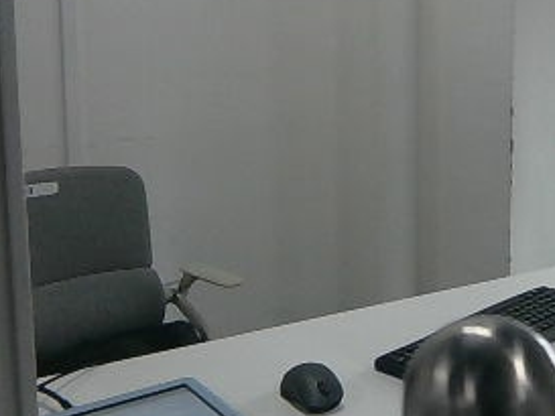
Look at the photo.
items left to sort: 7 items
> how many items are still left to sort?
there are 7 items left to sort.
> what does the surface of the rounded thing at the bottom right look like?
it's shiny and metallic, with bright reflections on it.
> Depth estimate for the spot at (220, 345), please. Use m. Number only.
1.52
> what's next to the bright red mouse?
the mouse is actually black, not red
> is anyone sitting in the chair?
no, the chair is empty.
> Would the grey office chair @ (94, 264) be more than 0.9 m from the camera in this shot?
yes
